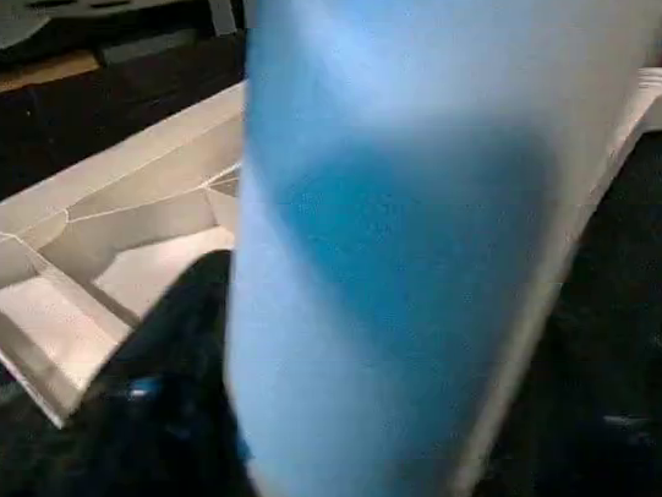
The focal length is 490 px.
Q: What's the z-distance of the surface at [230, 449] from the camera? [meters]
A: 0.073
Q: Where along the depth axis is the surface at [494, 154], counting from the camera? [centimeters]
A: 5.1
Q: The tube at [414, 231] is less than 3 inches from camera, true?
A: Yes.
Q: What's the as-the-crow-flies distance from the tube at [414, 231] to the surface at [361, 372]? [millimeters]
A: 20
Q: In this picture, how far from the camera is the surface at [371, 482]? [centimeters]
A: 6.8
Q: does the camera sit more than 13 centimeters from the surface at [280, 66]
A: No.
